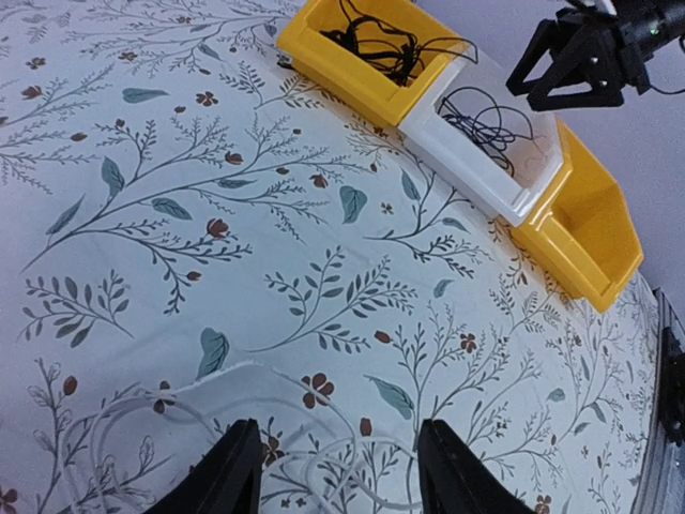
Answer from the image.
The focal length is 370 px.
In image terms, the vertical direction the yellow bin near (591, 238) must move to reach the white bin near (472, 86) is up.
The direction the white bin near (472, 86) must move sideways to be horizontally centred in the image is left.
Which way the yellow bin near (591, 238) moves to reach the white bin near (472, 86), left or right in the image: left.
